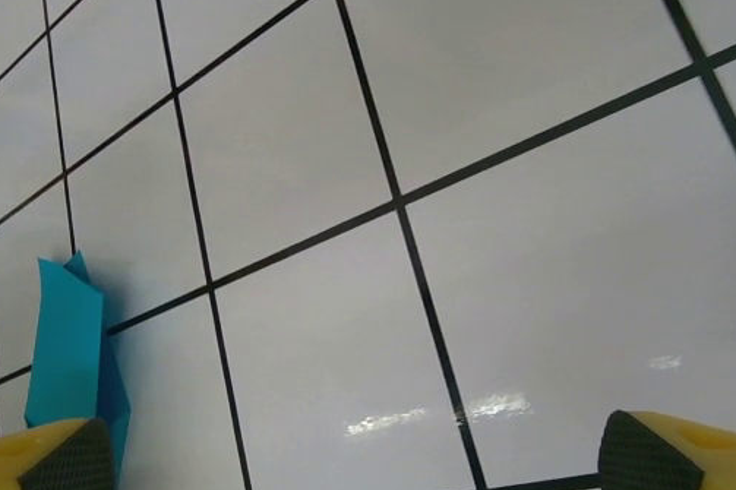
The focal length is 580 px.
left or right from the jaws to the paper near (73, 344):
Left.
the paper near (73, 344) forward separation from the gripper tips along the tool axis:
166 mm.
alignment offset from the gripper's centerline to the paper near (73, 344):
139 mm left / 108 mm down.
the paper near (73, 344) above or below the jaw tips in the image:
Above.
